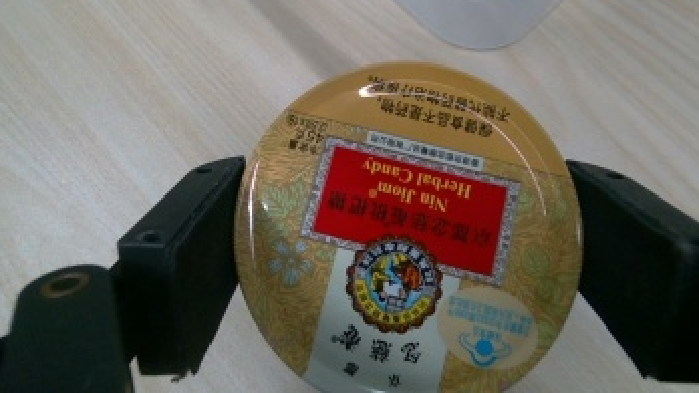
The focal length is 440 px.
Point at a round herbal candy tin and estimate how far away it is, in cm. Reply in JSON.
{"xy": [407, 234], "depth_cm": 7.5}
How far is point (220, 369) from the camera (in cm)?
14.7
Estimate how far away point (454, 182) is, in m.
0.08
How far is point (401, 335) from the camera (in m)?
0.07
